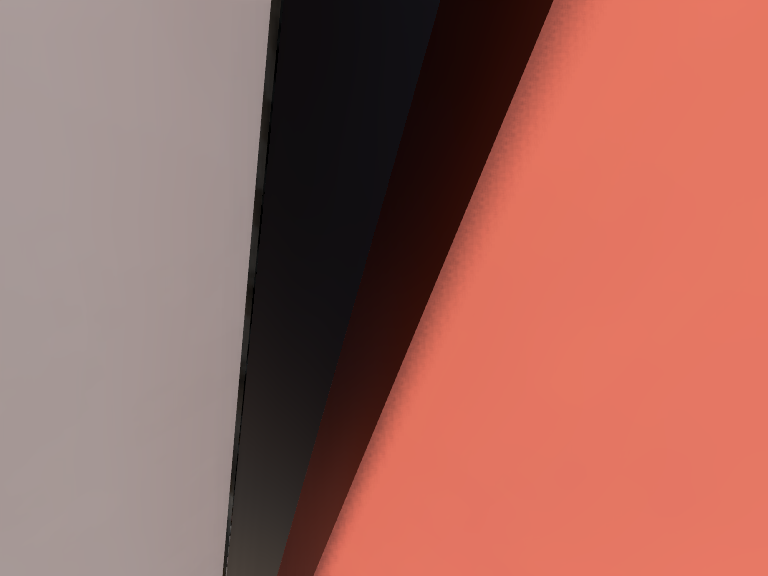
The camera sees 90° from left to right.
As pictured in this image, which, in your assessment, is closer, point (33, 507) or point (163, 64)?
point (163, 64)

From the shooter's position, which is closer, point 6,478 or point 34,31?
point 34,31

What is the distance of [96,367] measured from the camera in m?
0.105

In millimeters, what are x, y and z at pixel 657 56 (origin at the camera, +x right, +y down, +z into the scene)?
(67, -57, 94)

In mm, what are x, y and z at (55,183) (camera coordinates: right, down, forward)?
(-65, -21, 76)

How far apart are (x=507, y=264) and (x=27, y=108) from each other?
0.127m

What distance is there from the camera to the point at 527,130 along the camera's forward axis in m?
0.116

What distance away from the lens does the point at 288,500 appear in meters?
0.248

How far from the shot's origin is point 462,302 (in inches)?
5.86

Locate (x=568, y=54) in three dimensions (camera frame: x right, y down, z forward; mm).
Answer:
(50, -63, 104)

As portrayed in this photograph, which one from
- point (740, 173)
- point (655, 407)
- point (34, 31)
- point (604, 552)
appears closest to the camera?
point (34, 31)

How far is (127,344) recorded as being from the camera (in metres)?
0.109

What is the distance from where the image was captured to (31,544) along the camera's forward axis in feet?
0.390

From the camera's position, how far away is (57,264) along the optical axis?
0.275 feet

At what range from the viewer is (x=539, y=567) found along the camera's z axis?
0.569 ft

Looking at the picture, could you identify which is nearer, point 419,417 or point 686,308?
point 686,308

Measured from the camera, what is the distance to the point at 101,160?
8.0cm

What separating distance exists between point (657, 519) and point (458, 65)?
0.557 feet

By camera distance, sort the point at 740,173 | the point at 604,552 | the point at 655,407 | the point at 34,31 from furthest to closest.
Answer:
the point at 604,552, the point at 655,407, the point at 740,173, the point at 34,31

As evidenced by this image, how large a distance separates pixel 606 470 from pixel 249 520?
0.271 meters

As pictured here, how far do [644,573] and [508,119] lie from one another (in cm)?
17.3

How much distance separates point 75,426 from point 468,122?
0.168 meters

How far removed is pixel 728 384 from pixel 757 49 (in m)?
0.086
